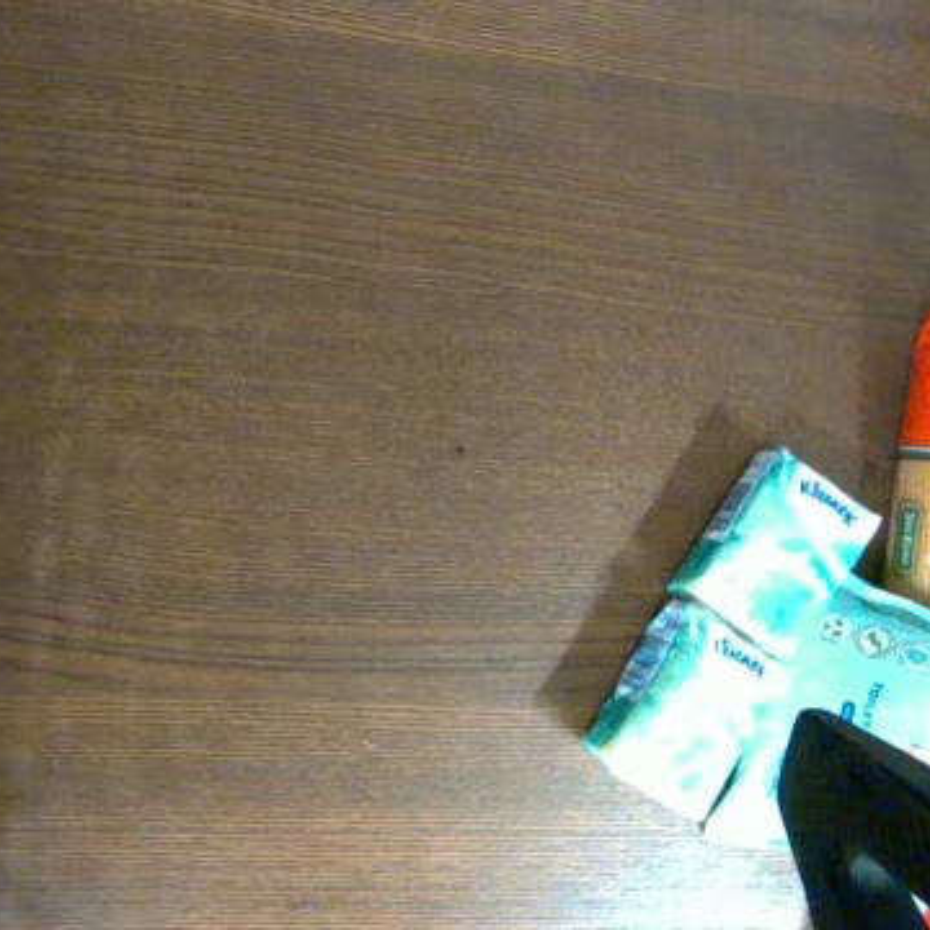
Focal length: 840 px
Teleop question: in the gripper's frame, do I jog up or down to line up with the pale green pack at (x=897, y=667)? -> Shift down.
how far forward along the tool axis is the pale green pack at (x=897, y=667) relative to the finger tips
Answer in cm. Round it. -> Estimated 21 cm.
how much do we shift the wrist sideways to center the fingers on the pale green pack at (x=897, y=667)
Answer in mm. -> From here, 220 mm to the right.
